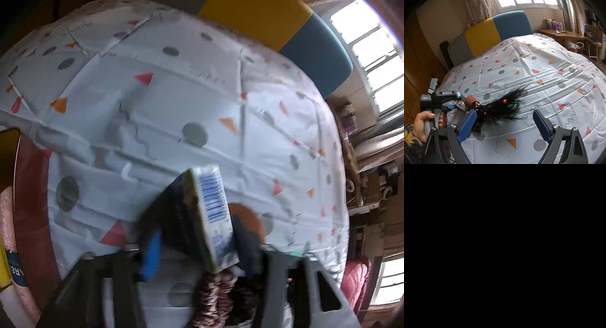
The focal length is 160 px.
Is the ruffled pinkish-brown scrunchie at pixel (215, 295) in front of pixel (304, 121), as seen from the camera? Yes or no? yes
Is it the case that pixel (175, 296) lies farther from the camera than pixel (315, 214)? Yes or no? no
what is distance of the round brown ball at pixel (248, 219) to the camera roughly 13.0 cm
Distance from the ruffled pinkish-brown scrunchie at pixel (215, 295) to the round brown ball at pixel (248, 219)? roughly 8.3 cm
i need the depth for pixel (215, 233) roughly 9.3 cm
